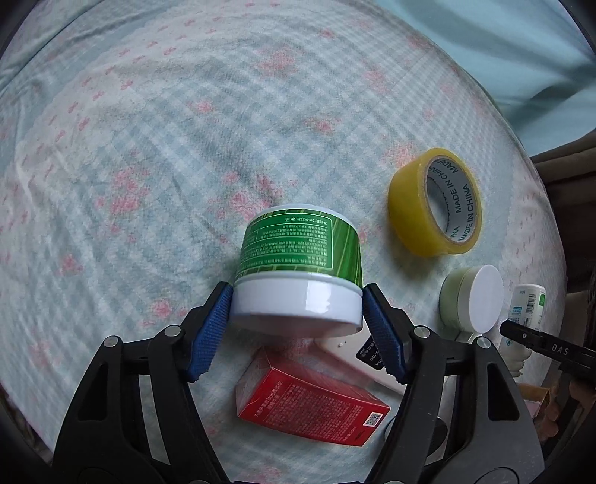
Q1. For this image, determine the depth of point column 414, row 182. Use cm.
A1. ~16.0cm

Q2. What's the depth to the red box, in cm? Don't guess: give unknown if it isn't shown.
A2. ~9.8cm

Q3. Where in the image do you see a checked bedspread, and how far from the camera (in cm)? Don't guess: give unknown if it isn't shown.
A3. column 149, row 149, 14.4cm

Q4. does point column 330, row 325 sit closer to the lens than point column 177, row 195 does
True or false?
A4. true

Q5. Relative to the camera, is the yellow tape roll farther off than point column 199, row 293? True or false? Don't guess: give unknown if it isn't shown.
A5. true

